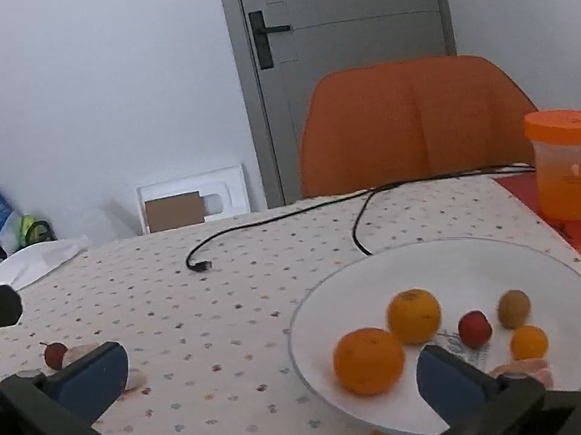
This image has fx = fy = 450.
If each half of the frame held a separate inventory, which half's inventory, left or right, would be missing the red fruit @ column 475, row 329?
Left
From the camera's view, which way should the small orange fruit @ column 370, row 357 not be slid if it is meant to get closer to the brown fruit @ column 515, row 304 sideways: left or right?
Left
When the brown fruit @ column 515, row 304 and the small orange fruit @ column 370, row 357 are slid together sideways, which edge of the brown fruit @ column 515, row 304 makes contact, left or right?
Left
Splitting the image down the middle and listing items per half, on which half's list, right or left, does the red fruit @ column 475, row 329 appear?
Right
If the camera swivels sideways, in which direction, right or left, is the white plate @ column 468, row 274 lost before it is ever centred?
Left
